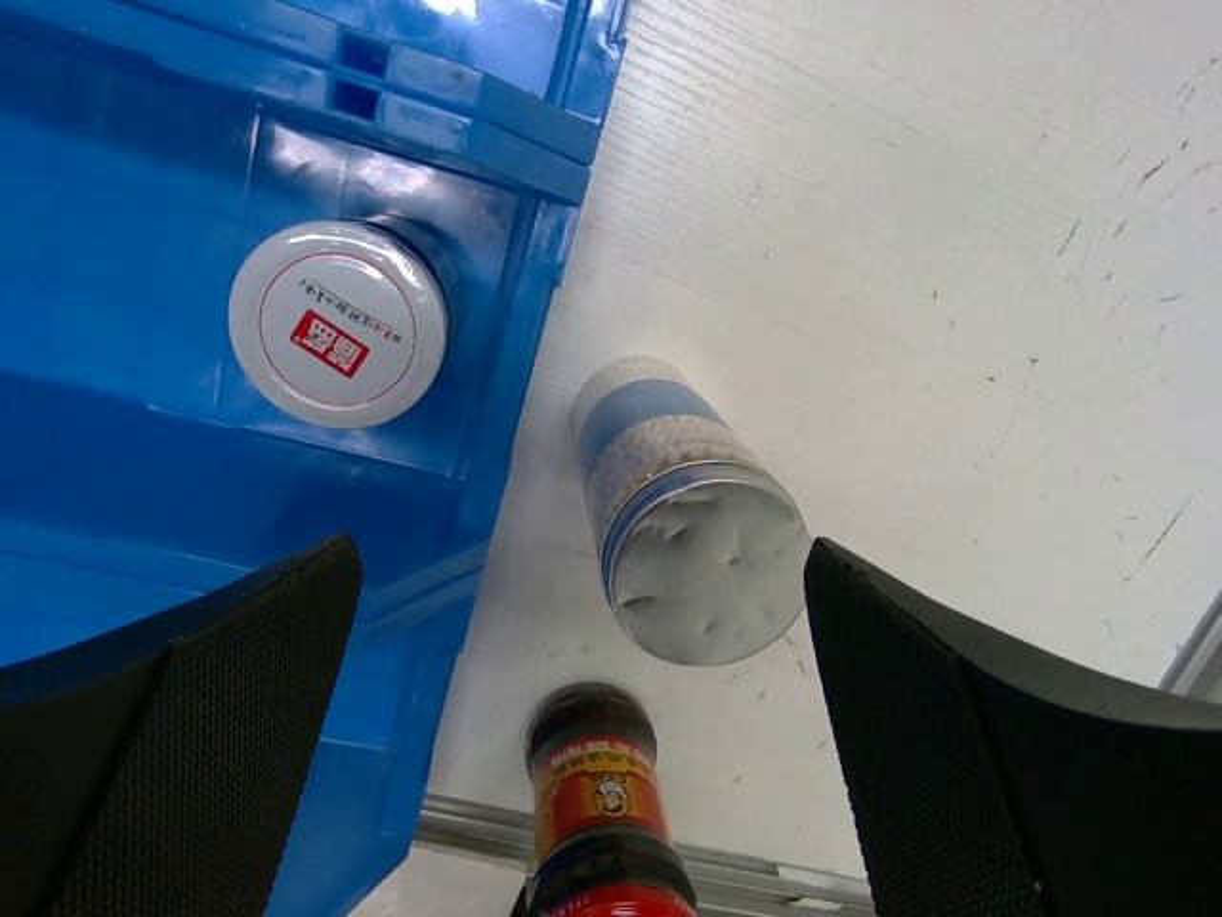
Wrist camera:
**From this photo, how wide is the cap located at (337,310), in cm?**
6.1

**What's the distance from my viewpoint to the cap located at (337,310), in cm?**
21.4

